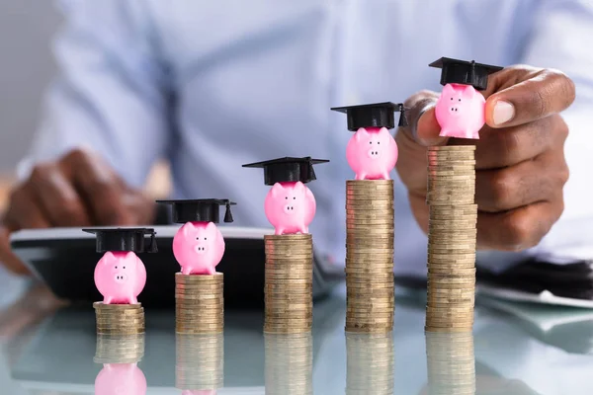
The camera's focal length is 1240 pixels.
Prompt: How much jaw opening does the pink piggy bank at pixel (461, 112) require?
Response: approximately 23 millimetres

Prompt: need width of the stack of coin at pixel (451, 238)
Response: approximately 22 millimetres

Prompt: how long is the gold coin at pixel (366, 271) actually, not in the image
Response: approximately 23 millimetres

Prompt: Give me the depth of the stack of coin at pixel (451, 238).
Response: approximately 585 millimetres

